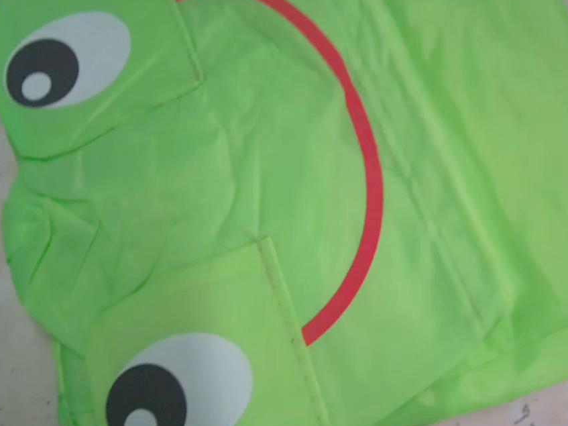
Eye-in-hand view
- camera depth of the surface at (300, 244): 17cm
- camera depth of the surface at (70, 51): 20cm
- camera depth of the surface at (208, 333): 17cm
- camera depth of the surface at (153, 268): 18cm
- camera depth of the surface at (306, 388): 16cm
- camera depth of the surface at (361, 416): 15cm
